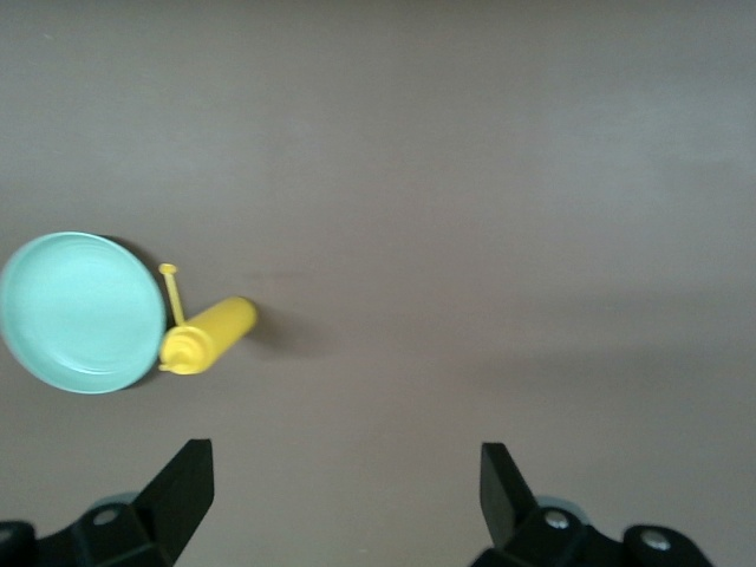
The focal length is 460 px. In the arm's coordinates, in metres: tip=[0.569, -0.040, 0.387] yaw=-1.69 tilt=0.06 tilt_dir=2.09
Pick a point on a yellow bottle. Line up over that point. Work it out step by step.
Yellow bottle: pixel (195, 343)
Going straight down, the gripper lands at: (383, 287)
Error right in the image ≈ -0.166 m
Error up in the image ≈ -0.028 m
Image right, in the arm's axes = (cos(yaw), sin(yaw)) = (cos(-1.69), sin(-1.69)) = (-0.119, -0.993)
Image up, in the arm's axes = (-sin(yaw), cos(yaw)) = (0.993, -0.119)
Move = error right * image right + error up * image up = -0.166 * (-0.119, -0.993) + (-0.028) * (0.993, -0.119) = (-0.008, 0.168) m
Goal = tip + move = (0.569, -0.040) + (-0.008, 0.168) = (0.561, 0.128) m
Distance to move = sqrt((-0.008)^2 + 0.168^2) = 0.168 m
Lined up before moving (within 0.02 m)? 0.168 >= 0.02, so no
